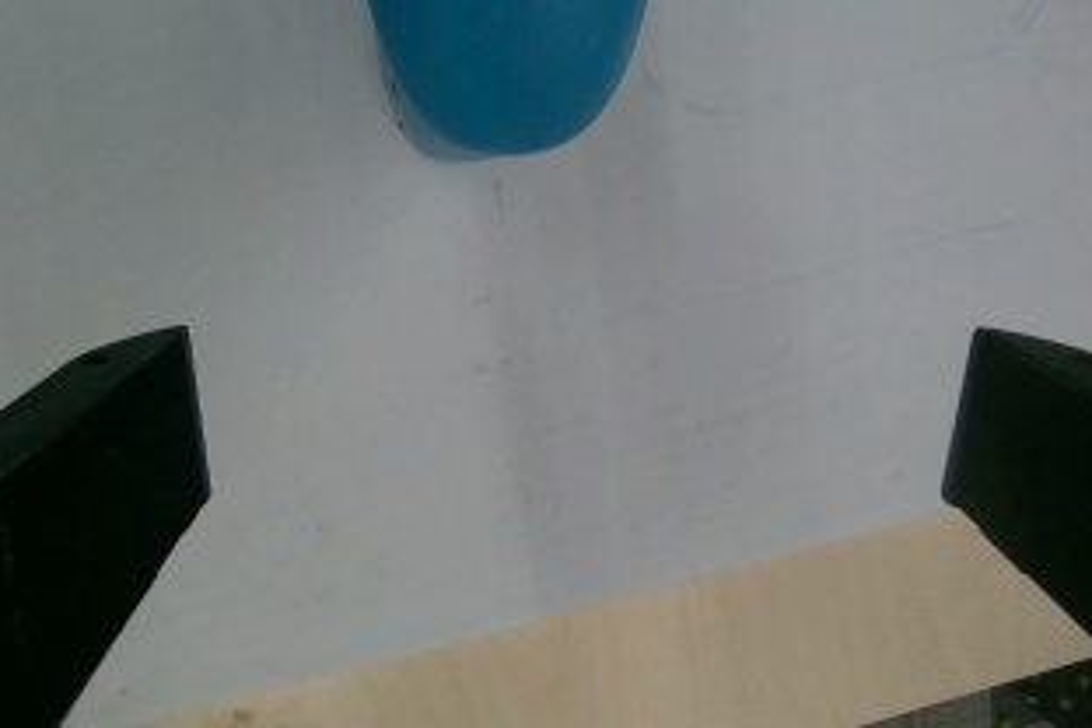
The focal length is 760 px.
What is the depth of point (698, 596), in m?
0.335
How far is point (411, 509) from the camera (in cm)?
30.7
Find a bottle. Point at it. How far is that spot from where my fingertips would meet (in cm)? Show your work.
Where the fingertips would meet: at (562, 365), depth: about 11.2 cm
Bottle: at (505, 22), depth: about 12.6 cm
Ahead = object depth - fingertip depth = 12.6 - 11.2 = 1.4 cm
Right of the fingertips: about -0.8 cm
Down from the fingertips: about -5.6 cm
Straight-line distance = sqrt(ahead^2 + right^2 + down^2) = sqrt(1.4^2 + (-0.8)^2 + (-5.6)^2) = 5.8 cm
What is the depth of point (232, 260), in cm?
28.1
